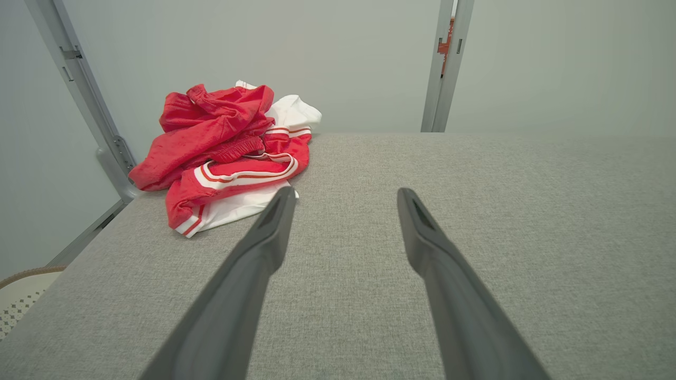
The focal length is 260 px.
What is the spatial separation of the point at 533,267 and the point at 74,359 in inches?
14.53

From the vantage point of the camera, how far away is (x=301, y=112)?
458 mm

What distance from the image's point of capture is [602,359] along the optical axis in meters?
0.16

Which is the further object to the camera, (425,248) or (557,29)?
(557,29)

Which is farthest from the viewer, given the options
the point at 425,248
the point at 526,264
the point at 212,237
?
the point at 212,237

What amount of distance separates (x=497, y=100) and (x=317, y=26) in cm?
54.1

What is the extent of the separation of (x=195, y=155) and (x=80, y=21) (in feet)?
2.40

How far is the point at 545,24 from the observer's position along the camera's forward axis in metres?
0.62

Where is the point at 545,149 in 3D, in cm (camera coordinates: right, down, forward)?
(33.4, -5.2, 40.4)

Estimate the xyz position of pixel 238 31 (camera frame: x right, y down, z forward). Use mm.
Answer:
(-258, -390, 661)

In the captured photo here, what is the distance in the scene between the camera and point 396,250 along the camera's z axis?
23.7 centimetres

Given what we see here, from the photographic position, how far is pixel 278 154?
1.105 ft

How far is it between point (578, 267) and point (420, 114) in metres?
0.61

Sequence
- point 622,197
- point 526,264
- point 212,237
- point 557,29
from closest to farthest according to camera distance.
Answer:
point 526,264, point 212,237, point 622,197, point 557,29

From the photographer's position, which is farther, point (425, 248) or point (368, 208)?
point (368, 208)

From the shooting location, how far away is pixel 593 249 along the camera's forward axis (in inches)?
9.08

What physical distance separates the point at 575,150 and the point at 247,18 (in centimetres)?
75.0

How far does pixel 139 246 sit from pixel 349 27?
2.116ft

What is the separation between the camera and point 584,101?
721 millimetres

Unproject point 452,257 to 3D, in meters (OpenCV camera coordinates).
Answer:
(0.033, 0.022, 0.073)

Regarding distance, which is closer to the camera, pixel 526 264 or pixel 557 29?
pixel 526 264

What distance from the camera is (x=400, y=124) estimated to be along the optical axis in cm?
78.2

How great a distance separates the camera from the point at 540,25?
24.67 inches
